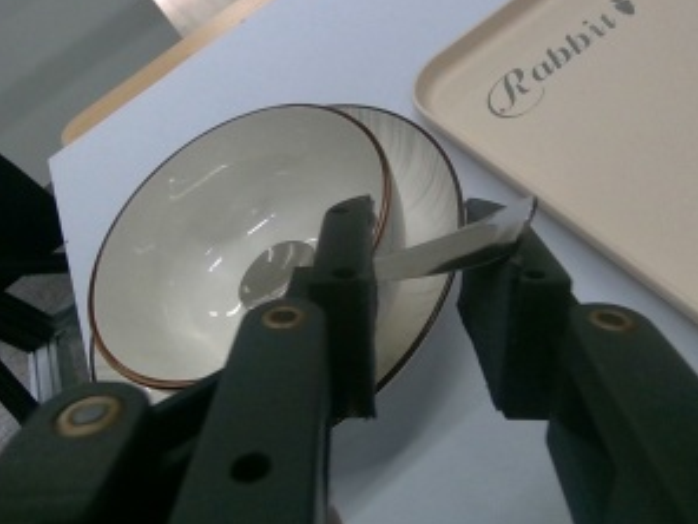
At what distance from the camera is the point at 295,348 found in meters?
0.072

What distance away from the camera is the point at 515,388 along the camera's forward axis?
0.088 m

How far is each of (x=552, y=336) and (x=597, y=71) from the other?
215mm

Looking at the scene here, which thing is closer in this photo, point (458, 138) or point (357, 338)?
point (357, 338)

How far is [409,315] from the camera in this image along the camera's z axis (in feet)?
0.591

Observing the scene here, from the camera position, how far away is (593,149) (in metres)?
0.222

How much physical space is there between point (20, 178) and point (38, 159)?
0.569 m

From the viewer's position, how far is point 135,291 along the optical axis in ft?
0.659

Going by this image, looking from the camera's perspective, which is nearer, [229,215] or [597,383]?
[597,383]

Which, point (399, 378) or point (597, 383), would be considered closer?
point (597, 383)

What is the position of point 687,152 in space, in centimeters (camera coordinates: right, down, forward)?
(14.1, -4.6, 20.2)

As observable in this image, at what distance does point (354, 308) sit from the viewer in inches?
3.28

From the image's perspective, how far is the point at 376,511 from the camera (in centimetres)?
18.1

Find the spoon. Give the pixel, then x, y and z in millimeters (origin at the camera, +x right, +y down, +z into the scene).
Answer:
(439, 249), at (17, -2, 97)

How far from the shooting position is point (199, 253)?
223 mm

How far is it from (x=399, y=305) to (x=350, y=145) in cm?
6.2

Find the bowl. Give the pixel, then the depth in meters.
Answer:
(192, 244), 0.221 meters

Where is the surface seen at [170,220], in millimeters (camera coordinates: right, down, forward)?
(-73, -17, 216)
